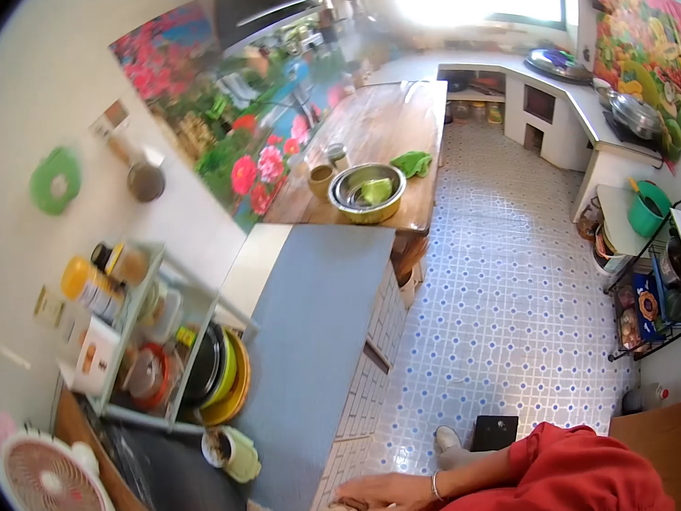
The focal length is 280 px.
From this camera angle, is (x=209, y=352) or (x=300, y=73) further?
(x=300, y=73)

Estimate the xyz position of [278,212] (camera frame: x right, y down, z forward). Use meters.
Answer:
(-0.279, -0.191, 1.218)

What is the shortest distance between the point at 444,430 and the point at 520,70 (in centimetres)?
265.1

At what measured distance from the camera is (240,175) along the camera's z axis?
3.442 ft

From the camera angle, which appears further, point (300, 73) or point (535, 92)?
point (535, 92)

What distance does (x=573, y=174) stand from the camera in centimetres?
176.7

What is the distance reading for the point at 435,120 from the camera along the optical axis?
51.29 inches

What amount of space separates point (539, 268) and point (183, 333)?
5.891 ft

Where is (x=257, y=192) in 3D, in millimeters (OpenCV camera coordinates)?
(-363, -276, 1168)

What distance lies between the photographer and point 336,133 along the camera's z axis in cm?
151.3

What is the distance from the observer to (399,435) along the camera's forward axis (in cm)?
116.1

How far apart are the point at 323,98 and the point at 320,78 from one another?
0.138m

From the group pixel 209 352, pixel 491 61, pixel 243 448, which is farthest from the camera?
pixel 491 61

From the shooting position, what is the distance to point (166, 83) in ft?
2.166

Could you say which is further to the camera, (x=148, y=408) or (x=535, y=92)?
(x=535, y=92)

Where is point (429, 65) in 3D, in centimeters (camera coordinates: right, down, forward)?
(68.8, -156.9, 182.3)

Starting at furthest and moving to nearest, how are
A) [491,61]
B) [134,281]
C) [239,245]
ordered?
1. [491,61]
2. [239,245]
3. [134,281]

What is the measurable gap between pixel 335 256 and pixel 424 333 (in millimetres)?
811

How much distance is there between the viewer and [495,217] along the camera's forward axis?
1.693 metres

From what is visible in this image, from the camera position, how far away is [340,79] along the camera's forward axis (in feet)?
5.350

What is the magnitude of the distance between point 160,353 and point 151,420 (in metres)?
0.192

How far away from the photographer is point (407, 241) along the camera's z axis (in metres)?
1.235

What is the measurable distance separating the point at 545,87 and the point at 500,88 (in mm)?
812
